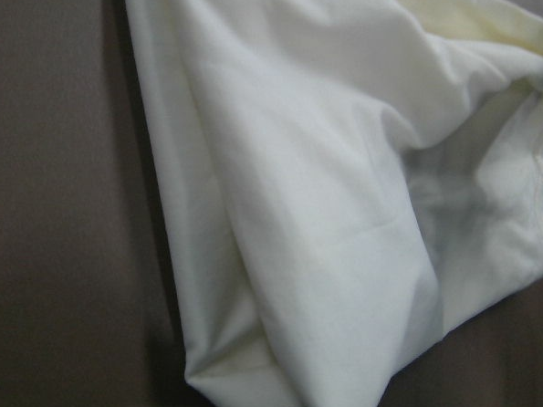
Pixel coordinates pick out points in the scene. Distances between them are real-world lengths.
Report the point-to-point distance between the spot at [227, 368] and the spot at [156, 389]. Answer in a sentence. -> My estimate is 27 millimetres.
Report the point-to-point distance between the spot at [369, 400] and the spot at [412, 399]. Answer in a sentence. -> My estimate is 112 millimetres.
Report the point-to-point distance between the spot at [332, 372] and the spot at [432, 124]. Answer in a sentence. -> My estimate is 153 millimetres.
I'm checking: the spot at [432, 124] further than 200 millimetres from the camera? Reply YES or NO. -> YES
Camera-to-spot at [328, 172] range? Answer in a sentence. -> It's about 180 millimetres away.
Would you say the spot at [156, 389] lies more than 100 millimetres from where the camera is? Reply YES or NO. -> YES
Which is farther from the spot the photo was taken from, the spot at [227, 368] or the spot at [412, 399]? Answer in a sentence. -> My answer is the spot at [412, 399].
